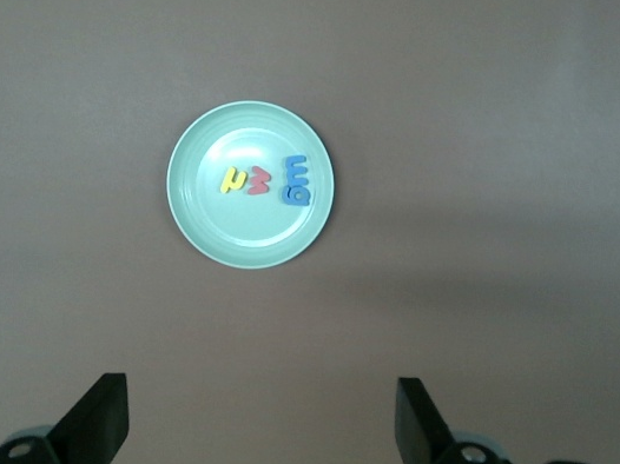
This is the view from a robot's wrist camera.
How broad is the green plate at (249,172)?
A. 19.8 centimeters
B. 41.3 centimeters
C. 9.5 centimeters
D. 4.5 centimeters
A
